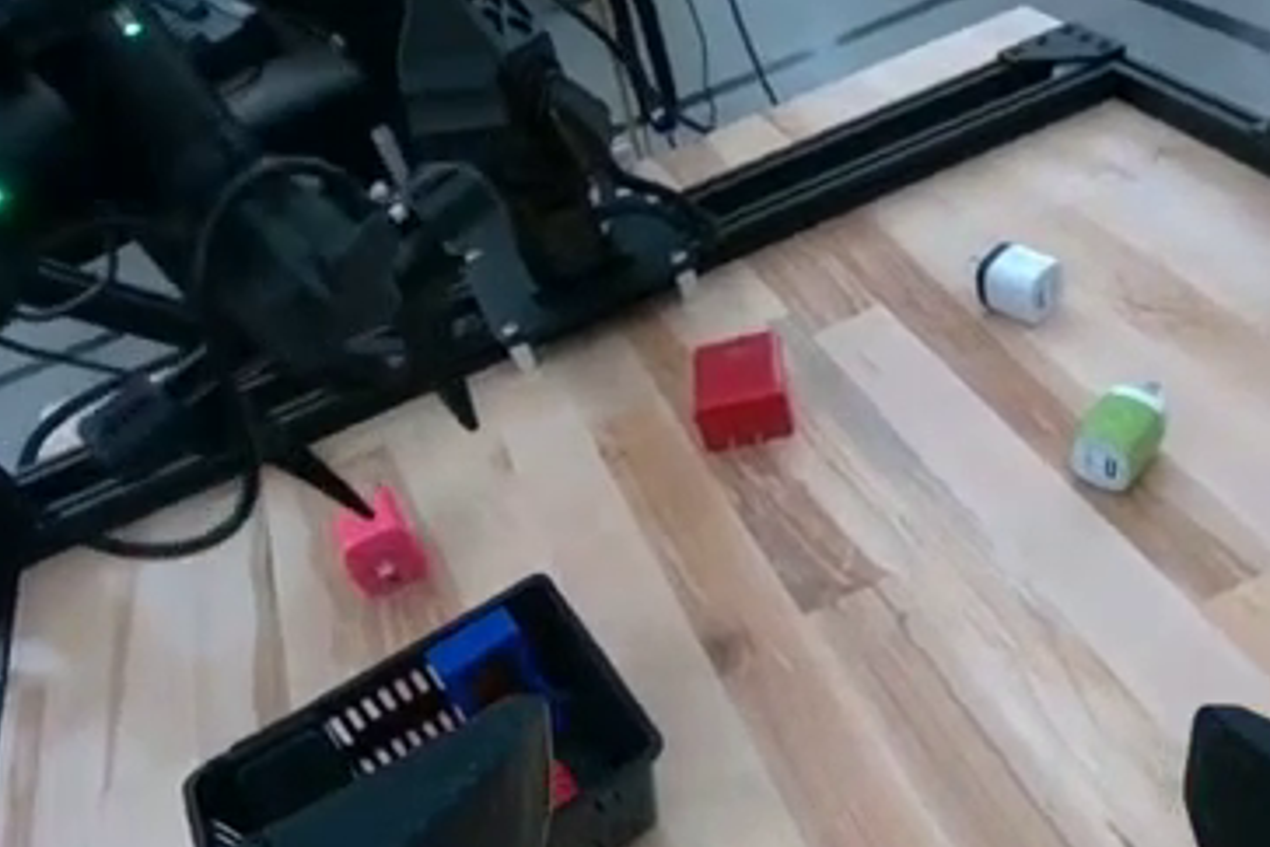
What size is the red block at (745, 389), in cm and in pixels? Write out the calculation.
Actual size ≈ 4.7 cm
Edge pixels: (694, 400), (787, 381)
Apparent size = √((787 − 694)² + (400 − 381)²) = 95 px
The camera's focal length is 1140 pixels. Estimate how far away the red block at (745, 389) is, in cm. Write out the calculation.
Depth = focal length × actual size / apparent size = 1140 × 4.7 / 95 = 56.4 cm
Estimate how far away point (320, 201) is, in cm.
38.1
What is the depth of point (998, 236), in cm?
65.4
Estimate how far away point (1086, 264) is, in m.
0.615
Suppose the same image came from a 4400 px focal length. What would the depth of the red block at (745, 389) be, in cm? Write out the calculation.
Depth = focal length × actual size / apparent size = 4400 × 4.7 / 95 = 217.7 cm
